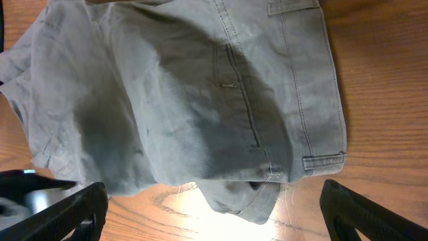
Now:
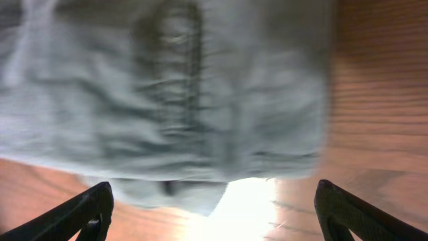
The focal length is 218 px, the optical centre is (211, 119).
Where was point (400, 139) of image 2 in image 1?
[363, 170]
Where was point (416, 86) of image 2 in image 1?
[370, 130]
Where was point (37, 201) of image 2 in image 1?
hidden
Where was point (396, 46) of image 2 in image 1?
[353, 102]
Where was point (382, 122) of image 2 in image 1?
[349, 156]
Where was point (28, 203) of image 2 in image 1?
hidden
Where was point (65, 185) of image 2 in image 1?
hidden
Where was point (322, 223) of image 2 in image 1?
on the gripper
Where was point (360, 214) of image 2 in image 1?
on the gripper
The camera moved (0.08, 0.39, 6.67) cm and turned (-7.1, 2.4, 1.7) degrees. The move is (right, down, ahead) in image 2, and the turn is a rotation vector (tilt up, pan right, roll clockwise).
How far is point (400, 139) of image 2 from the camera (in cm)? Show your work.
Match in image 1: (363, 170)
Lens distortion: small
With the camera's turn undone = (363, 170) rotated by (7.1, -2.4, -1.7) degrees = (348, 137)
Shift in x = 348 − 400 = -52 px
Pixels from centre = 348 − 211 = 137 px
Depth = (focal length × move right − pixels from centre × move ahead) / shift = (218 × 0.08 − 137 × 6.67) / (-52) = (17.44 − 913.79) / (-52) = -896.35 / (-52) = 17.2 cm
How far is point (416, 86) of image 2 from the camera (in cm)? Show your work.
Match in image 1: (370, 130)
Lens distortion: small
With the camera's turn undone = (370, 130) rotated by (7.1, -2.4, -1.7) degrees = (357, 99)
Shift in x = 357 − 416 = -59 px
Pixels from centre = 357 − 211 = 146 px
Depth = (focal length × move right − pixels from centre × move ahead) / shift = (218 × 0.08 − 146 × 6.67) / (-59) = (17.44 − 973.82) / (-59) = -956.38 / (-59) = 16.2 cm
